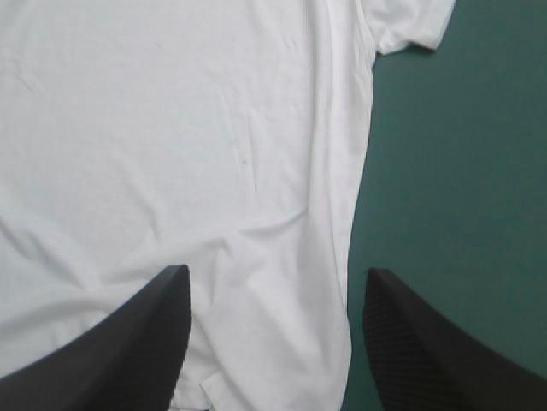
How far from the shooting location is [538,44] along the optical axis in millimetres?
391

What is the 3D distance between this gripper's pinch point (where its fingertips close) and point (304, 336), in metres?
0.236

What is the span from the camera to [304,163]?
1.292 feet

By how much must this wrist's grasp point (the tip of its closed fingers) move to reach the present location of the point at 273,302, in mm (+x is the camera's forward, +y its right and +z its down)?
(239, 0, 68)

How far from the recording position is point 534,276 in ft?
1.116

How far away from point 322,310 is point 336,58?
23.4 centimetres

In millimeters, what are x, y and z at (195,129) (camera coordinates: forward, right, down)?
(424, -78, -56)

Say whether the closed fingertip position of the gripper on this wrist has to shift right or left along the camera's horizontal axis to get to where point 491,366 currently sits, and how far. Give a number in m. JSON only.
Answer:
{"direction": "right", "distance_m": 0.036}

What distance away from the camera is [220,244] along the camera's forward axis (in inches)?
15.18

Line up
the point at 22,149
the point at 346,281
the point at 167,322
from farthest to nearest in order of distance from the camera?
1. the point at 22,149
2. the point at 346,281
3. the point at 167,322

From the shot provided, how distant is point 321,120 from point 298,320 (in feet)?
0.595

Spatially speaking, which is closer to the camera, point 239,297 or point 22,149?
point 239,297

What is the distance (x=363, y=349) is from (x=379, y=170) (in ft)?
0.504

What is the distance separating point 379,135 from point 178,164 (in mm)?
196

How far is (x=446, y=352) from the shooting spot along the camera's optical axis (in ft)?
0.254

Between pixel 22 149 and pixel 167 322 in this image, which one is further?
pixel 22 149

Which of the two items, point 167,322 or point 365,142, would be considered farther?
point 365,142

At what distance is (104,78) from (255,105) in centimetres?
17.2

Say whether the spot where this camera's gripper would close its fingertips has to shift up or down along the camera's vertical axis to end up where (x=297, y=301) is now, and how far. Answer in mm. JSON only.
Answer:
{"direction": "down", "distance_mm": 65}

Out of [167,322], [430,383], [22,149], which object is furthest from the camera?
[22,149]

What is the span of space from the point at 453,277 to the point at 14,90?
48.4 centimetres

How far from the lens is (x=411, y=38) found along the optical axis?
41.2 cm

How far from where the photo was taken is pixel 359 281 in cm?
36.1

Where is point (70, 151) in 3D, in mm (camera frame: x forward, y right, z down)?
(436, -207, -35)

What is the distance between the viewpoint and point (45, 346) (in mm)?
385

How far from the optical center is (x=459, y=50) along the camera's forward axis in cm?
40.3

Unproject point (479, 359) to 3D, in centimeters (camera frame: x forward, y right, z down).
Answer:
(7.5, 3.7, 3.1)
